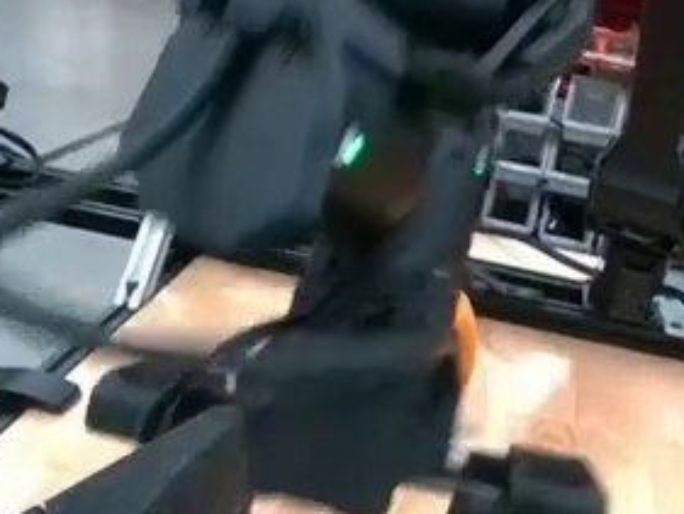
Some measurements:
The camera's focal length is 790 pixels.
### I want to know how far the spot at x=354, y=373 is from the camera.
Around 203 mm

### Camera-wise, the spot at x=626, y=198 or the spot at x=251, y=8, which is closer?
The spot at x=251, y=8

### the depth at the spot at x=397, y=276?
Around 240 mm

### Need the closer of the spot at x=79, y=466 and the spot at x=342, y=337 to the camera.
The spot at x=342, y=337

### What's the depth of the spot at x=47, y=110 in this frame?
Around 3375 mm

### I'm wondering how far the spot at x=354, y=373 is from the spot at x=251, y=8.
Around 95 mm

